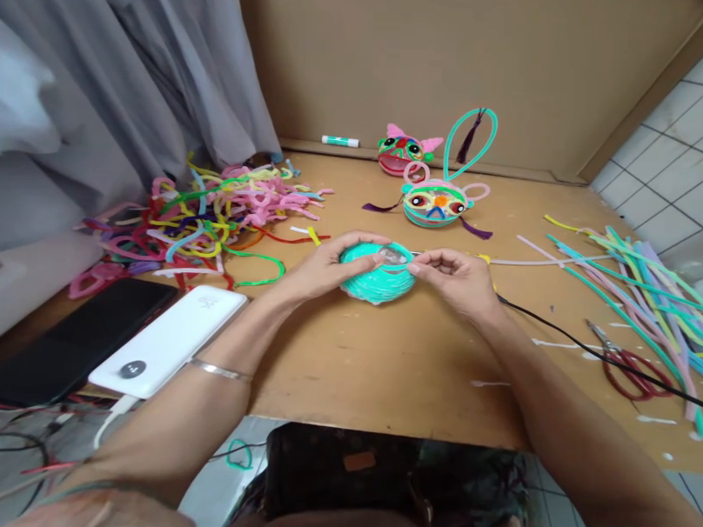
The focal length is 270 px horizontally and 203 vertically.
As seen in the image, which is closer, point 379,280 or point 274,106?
point 379,280

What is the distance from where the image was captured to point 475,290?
0.846 ft

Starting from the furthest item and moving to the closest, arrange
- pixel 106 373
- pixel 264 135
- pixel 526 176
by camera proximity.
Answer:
1. pixel 526 176
2. pixel 264 135
3. pixel 106 373

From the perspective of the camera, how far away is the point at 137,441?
0.206 meters

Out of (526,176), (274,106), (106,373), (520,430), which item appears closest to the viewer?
(520,430)

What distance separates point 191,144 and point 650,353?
0.810m

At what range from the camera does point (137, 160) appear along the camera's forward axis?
38.2 cm

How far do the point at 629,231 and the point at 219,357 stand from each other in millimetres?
765

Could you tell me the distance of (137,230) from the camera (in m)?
0.389

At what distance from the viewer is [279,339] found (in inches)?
12.69

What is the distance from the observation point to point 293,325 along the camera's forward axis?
337 mm

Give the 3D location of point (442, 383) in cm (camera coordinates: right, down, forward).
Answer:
(9.8, 17.2, 28.1)

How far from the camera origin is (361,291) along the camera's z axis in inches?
12.18

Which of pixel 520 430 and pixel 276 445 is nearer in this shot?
pixel 520 430

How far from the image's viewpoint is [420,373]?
29.0 cm

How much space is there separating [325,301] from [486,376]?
224 millimetres

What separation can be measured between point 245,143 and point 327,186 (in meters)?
0.176

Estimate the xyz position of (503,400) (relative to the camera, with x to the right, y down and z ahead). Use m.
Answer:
(0.158, 0.189, 0.264)

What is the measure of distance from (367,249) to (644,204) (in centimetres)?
64.7

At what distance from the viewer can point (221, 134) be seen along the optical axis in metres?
0.461

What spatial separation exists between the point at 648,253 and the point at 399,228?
16.51 inches

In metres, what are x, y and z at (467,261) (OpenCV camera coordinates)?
(0.120, -0.003, 0.270)

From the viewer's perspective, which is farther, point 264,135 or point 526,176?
point 526,176
